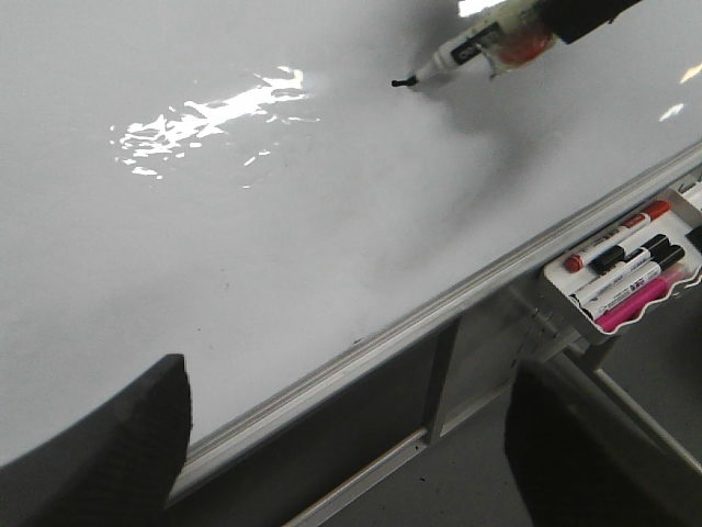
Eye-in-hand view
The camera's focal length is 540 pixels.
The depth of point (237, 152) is 0.265 meters.
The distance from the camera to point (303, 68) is 0.271 meters.
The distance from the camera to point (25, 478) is 0.069 meters.
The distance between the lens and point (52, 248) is 0.235 meters.
